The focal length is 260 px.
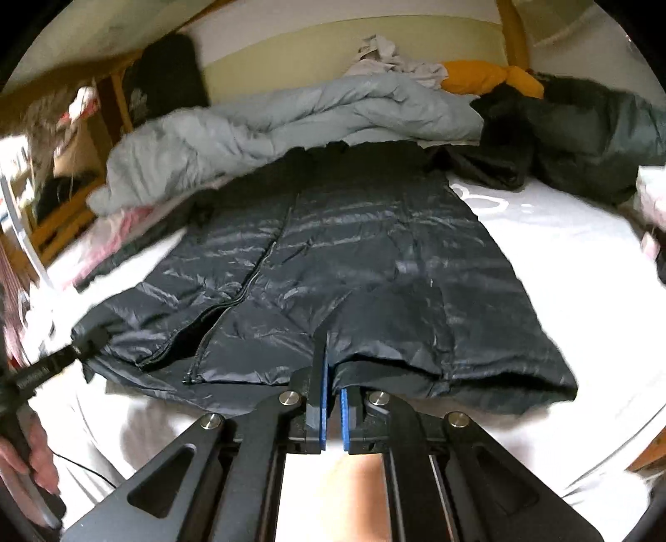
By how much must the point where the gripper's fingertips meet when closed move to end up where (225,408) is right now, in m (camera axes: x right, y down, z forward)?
(-0.079, 0.056, 0.030)

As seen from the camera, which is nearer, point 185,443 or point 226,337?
point 185,443

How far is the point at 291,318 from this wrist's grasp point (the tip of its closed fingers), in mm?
102

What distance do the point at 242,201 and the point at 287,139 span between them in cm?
30.9

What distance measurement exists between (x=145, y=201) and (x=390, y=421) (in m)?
1.013

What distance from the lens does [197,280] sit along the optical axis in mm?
303

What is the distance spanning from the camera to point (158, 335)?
8.75 inches

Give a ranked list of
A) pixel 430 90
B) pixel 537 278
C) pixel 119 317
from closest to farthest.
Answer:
pixel 537 278, pixel 119 317, pixel 430 90

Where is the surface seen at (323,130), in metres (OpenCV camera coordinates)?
(-0.026, -0.458, 0.679)

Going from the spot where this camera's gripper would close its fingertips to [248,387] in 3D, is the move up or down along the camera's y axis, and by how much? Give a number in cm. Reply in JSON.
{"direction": "down", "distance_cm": 4.3}

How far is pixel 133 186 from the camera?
68.0 centimetres

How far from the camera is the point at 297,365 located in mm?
183

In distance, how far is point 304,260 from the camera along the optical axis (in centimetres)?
28.6

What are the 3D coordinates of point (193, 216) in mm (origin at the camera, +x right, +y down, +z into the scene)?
(-326, -153, 524)

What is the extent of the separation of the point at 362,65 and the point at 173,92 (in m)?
0.902

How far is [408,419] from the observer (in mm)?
67

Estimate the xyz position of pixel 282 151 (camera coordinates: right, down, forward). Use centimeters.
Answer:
(-14.5, -37.8, 66.5)

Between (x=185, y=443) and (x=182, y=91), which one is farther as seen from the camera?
(x=182, y=91)

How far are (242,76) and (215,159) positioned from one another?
0.555 metres

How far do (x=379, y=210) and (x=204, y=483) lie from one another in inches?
13.61

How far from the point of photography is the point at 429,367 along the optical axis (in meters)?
0.135

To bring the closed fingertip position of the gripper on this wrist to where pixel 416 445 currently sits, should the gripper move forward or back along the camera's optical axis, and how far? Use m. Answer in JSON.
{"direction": "back", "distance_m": 0.074}

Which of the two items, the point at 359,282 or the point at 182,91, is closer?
the point at 359,282

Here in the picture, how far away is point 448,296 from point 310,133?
26.98 inches

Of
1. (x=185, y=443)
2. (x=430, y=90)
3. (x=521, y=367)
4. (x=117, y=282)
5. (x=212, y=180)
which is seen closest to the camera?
(x=185, y=443)

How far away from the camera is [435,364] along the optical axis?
5.45 inches

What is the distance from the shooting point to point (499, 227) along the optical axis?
0.921ft
